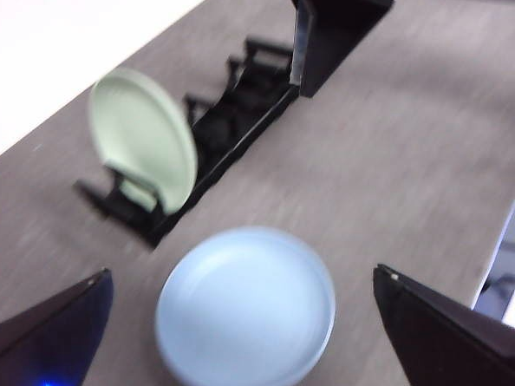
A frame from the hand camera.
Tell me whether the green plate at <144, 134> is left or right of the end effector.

Easy: left.

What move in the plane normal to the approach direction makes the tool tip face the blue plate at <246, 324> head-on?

0.1 inches to the right and 8.5 inches down, roughly.

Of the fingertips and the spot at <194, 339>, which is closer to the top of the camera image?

The fingertips are closer to the top edge than the spot at <194, 339>.

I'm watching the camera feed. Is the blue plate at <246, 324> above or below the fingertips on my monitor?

In the 2D image, the blue plate at <246, 324> is below the fingertips.

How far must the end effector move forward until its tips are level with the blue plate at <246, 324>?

The blue plate at <246, 324> is 9.9 inches ahead.

